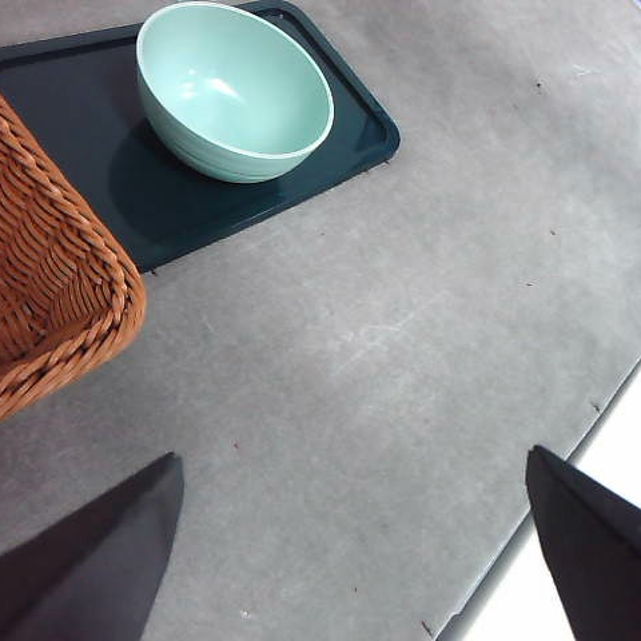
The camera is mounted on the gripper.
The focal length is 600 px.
Q: Would lifting the tray at pixel (70, 86) straight up in the picture leave it on the right side of the image?
A: No.
Q: If the basket at pixel (34, 294) were shoved to the right across the picture, would it head toward the edge or the middle?
A: The middle.
